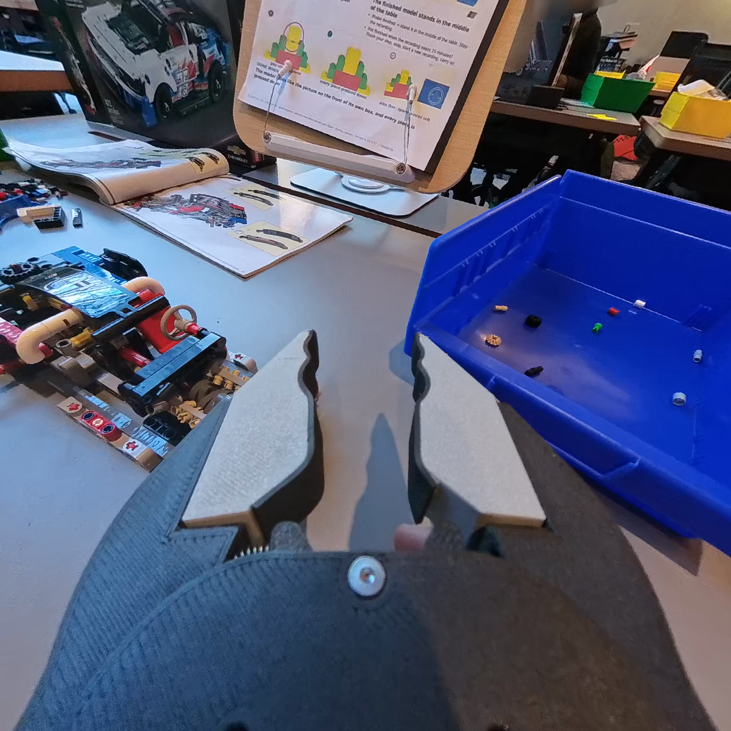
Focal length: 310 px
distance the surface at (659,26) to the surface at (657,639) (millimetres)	6472
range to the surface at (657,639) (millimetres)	47
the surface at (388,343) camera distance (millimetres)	267
